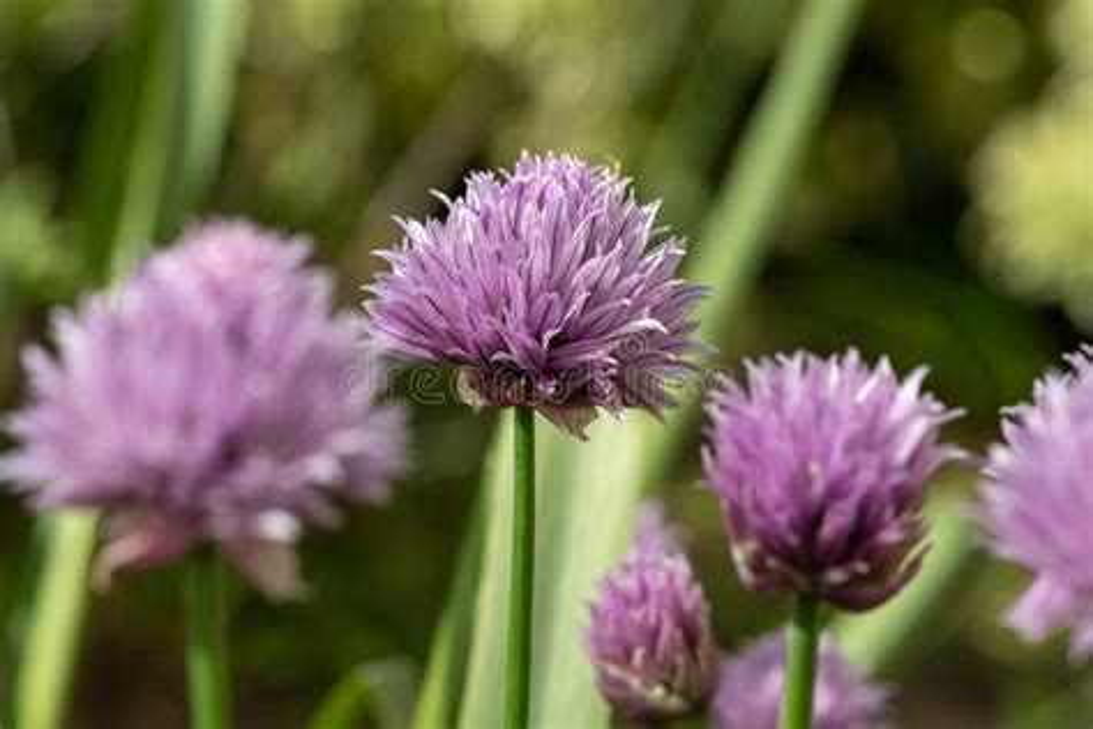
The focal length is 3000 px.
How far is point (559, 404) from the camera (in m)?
0.305
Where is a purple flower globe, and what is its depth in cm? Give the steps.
Position in the image: (543, 294)
Opposite edges: (379, 275), (695, 324)
Span in the image = sqrt((695 - 379)^2 + (324 - 275)^2) = 320 px
Real span ≈ 3.2 cm
Distance = focal length * real span / span in the image = 3000 * 3.2 / 320 = 30.0 cm
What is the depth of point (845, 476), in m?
0.320
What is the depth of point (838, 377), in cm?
33.0
